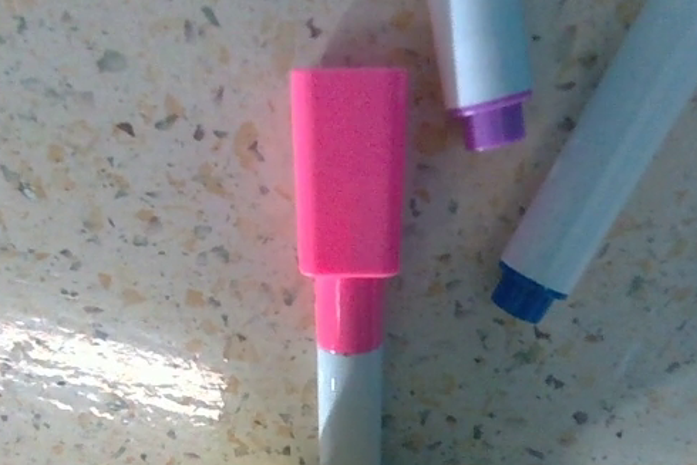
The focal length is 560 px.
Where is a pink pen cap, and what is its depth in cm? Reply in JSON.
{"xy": [347, 108], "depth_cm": 6.2}
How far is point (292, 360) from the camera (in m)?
0.084
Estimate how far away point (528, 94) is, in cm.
6.4
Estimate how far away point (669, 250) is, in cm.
7.7
